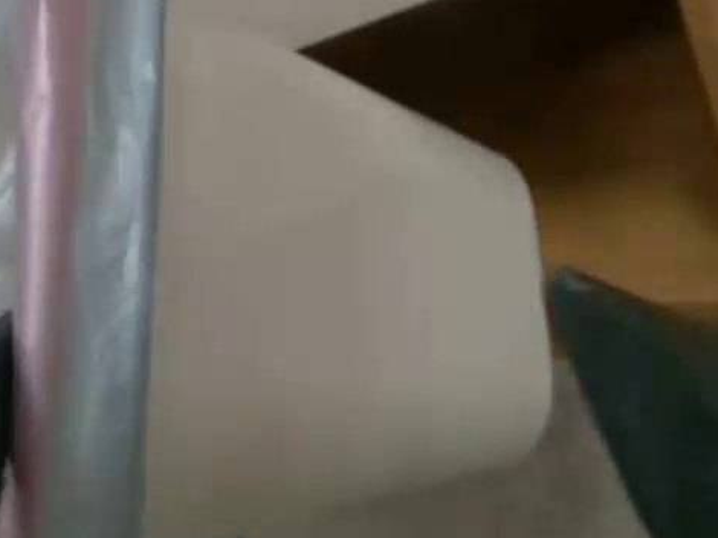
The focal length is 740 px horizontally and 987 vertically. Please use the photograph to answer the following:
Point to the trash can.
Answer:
(329, 306)

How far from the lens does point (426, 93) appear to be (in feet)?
2.484

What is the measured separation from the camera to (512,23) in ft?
2.419

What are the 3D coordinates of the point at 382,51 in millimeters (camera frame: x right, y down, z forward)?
(23, -180, 830)

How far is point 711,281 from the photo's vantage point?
0.512 meters

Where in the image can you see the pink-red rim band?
(75, 200)

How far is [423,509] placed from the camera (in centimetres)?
61.7

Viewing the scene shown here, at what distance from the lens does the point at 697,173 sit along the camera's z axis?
0.552 metres

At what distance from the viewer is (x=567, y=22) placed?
2.286ft

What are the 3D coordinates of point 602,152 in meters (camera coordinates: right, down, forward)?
(0.183, -0.068, 0.607)

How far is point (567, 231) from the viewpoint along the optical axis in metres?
0.588

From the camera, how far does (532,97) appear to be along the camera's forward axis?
677mm
